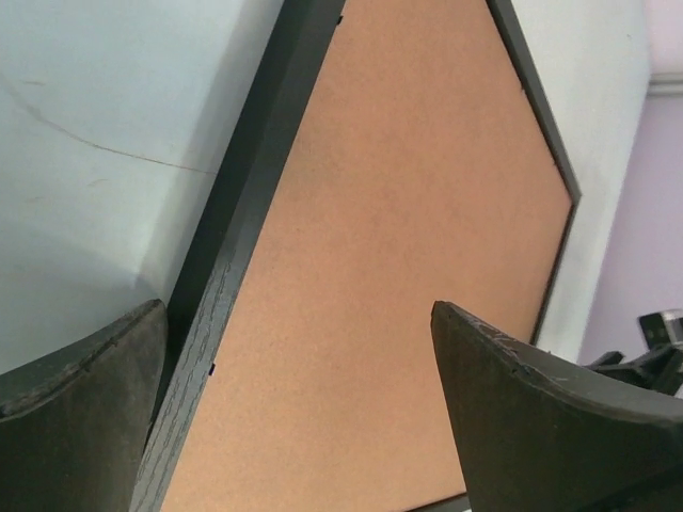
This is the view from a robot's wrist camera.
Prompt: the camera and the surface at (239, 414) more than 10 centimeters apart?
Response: Yes

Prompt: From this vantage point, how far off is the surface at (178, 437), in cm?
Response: 15.0 centimeters

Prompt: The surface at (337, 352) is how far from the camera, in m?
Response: 0.224 meters

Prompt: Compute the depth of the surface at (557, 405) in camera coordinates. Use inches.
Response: 3.0 inches

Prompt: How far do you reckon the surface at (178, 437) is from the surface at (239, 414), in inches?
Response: 1.3 inches

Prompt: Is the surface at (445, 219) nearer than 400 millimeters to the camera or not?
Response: Yes

